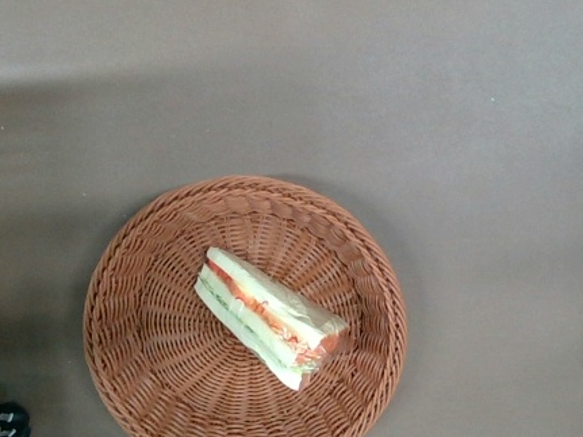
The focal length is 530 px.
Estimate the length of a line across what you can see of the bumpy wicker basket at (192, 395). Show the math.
True size ≈ 28.7 cm
Opposite edges: (84, 328), (405, 328)
Apparent size = 405 − 84 = 321 px
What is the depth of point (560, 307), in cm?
53.8
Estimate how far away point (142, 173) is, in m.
0.497
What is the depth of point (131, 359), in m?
0.505
